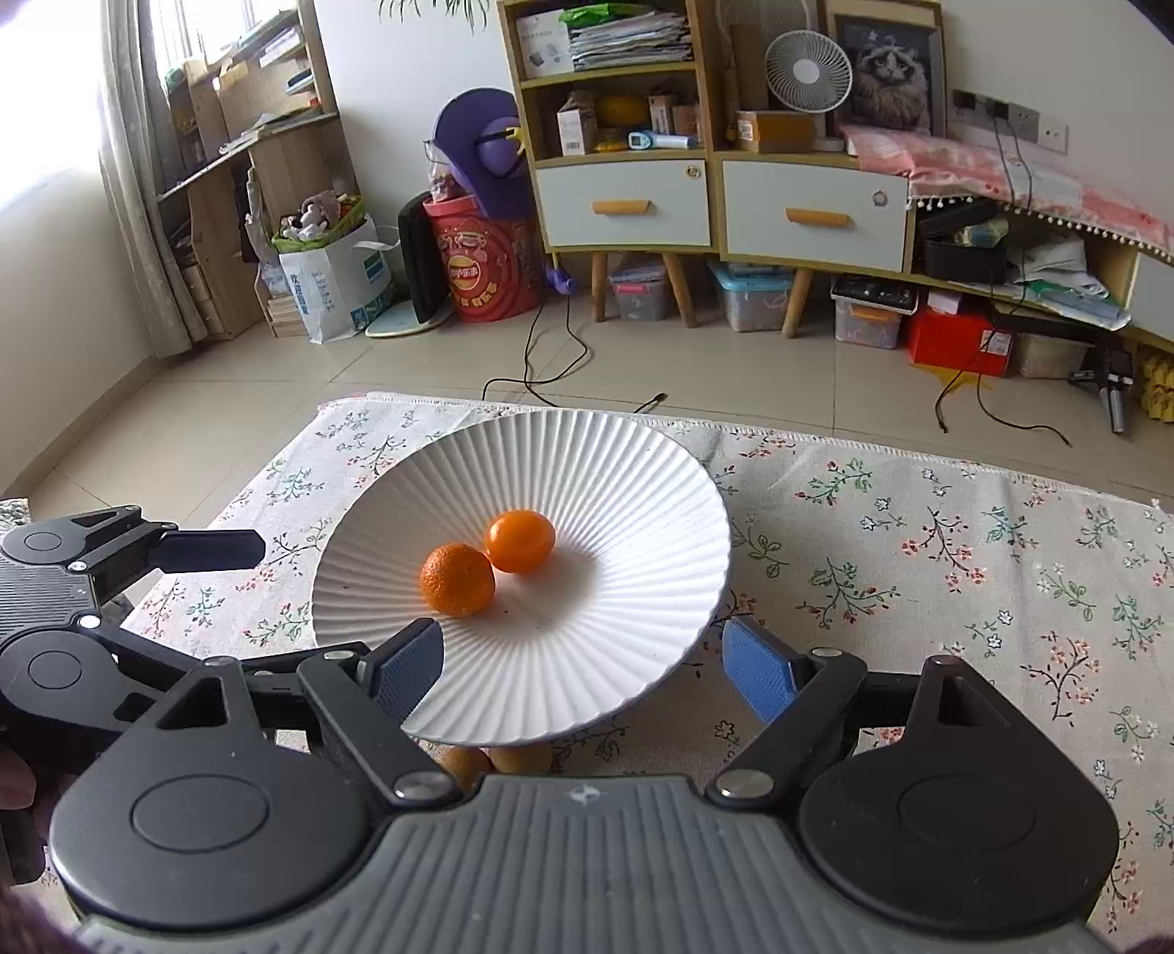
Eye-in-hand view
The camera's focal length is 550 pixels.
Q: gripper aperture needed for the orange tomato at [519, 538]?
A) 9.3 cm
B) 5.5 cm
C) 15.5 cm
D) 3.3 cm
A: D
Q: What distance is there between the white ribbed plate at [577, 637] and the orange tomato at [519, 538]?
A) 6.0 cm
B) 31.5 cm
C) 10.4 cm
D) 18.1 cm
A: A
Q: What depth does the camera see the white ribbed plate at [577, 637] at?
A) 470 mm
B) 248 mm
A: B
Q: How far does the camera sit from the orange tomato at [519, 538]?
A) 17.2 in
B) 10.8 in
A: B
